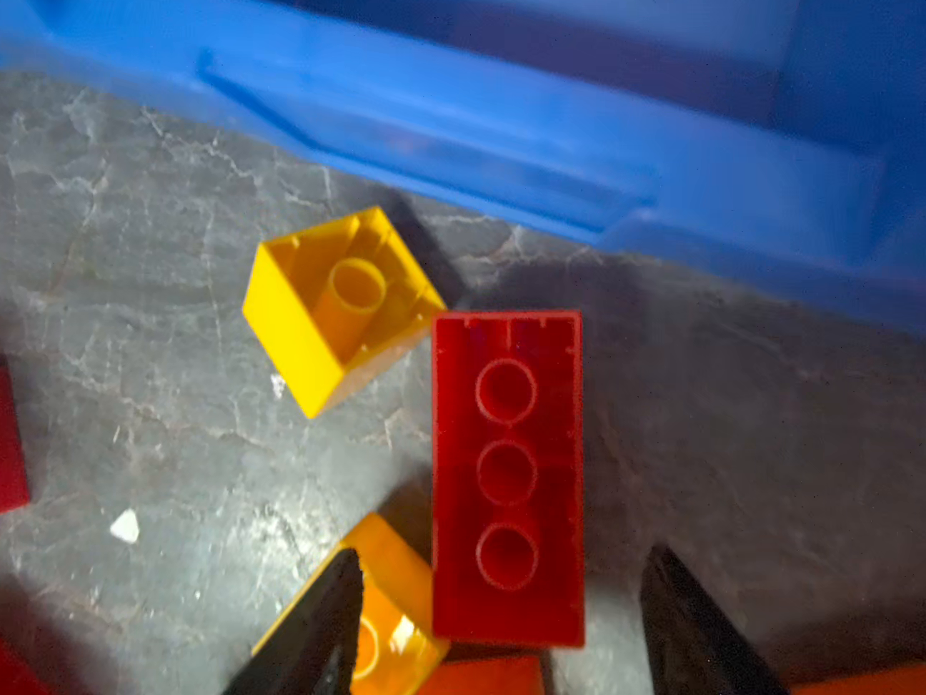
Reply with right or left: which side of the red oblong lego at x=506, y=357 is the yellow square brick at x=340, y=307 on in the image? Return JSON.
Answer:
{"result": "left"}
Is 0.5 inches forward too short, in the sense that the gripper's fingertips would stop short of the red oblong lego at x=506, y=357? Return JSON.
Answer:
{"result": true}
